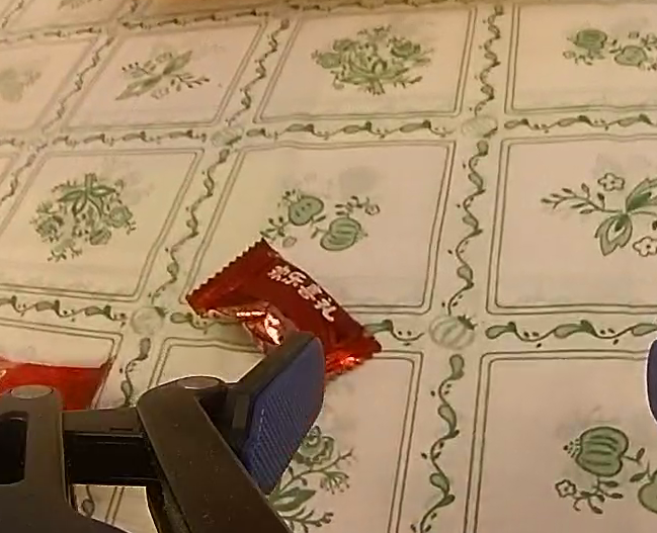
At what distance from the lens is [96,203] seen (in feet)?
0.965

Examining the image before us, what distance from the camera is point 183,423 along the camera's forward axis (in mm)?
90

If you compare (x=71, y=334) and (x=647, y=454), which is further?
(x=71, y=334)

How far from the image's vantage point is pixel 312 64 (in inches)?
12.41

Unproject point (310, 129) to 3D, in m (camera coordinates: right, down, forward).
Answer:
(-0.007, -0.052, 0.288)

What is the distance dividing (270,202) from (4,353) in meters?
0.113

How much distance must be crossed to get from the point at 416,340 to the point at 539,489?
0.058 metres

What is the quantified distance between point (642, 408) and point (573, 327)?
3.2 cm

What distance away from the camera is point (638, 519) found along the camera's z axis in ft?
0.546

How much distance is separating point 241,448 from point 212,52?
27.7 centimetres

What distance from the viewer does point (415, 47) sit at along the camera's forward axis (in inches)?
12.05

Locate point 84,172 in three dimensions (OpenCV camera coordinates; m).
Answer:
(-0.105, -0.037, 0.310)

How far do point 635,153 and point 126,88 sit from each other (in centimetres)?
22.9

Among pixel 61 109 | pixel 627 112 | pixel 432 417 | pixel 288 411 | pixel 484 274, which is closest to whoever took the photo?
pixel 288 411

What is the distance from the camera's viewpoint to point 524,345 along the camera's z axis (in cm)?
20.6

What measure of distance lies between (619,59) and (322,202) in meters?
0.128

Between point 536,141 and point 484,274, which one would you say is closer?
point 484,274

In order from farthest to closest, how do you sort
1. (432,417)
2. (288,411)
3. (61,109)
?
(61,109)
(432,417)
(288,411)

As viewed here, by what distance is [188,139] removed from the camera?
1.002 ft

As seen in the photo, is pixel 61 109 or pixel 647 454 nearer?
pixel 647 454

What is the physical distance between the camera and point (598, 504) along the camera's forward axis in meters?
0.172

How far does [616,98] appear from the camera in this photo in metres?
0.258

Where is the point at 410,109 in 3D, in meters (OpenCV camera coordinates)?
(0.031, -0.059, 0.281)
